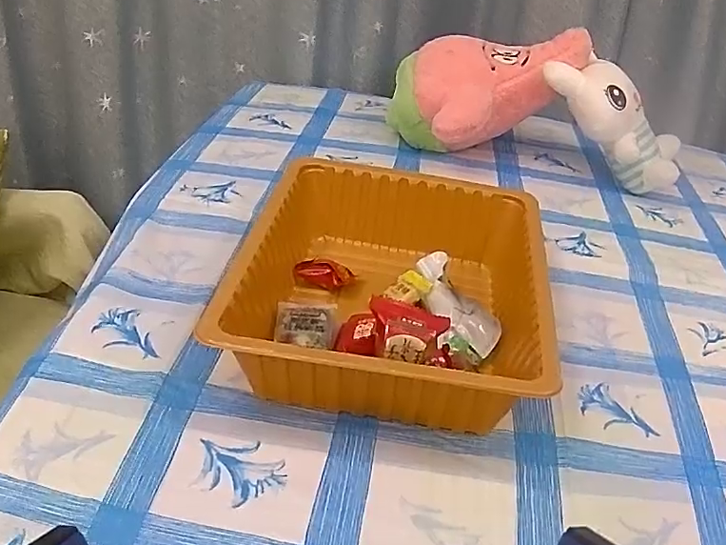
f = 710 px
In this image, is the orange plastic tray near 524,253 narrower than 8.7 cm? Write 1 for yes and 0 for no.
0

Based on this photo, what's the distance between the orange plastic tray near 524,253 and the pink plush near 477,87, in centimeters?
29.3 cm

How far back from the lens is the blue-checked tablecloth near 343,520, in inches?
15.3 in

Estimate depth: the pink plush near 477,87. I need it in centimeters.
72.6 cm

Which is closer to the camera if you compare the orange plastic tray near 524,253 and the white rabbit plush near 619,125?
the orange plastic tray

